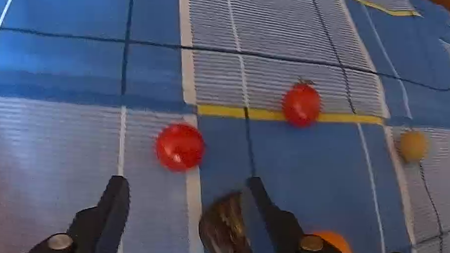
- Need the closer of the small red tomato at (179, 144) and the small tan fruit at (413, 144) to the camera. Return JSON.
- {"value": "small red tomato"}
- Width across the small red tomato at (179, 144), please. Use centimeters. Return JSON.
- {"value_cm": 2.5}
